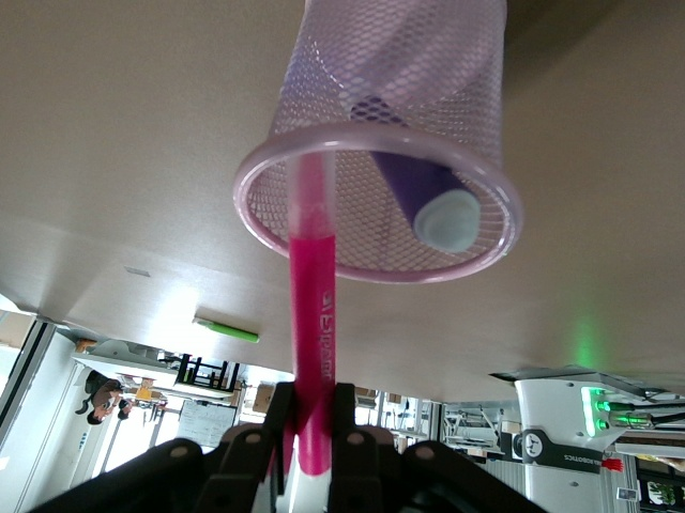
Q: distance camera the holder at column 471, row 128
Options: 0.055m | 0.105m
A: 0.105m
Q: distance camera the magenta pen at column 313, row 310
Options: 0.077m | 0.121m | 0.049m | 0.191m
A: 0.121m
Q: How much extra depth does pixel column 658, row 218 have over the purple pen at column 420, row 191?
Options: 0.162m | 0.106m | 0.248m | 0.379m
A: 0.162m
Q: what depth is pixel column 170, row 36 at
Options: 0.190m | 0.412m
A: 0.190m
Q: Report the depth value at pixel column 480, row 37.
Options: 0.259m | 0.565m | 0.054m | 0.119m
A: 0.119m
